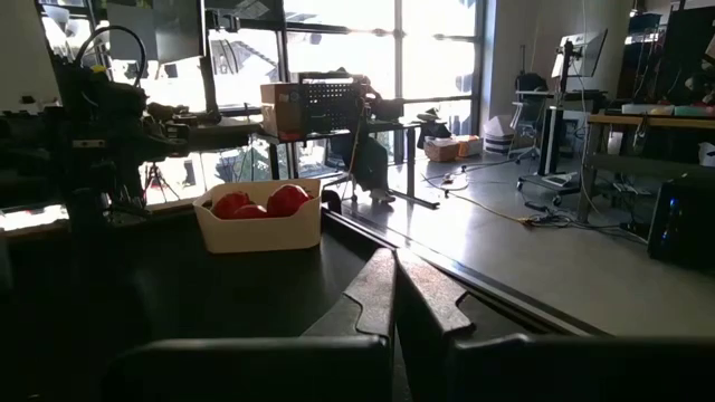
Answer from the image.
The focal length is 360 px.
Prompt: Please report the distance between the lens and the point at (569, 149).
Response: 166.4 inches

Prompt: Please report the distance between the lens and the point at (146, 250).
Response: 23.0 inches

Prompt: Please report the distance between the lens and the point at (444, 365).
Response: 2.4 inches

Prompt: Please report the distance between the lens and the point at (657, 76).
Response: 109.8 inches

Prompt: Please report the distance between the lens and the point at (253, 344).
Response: 1.4 inches

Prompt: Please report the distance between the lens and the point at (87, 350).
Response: 13.9 inches

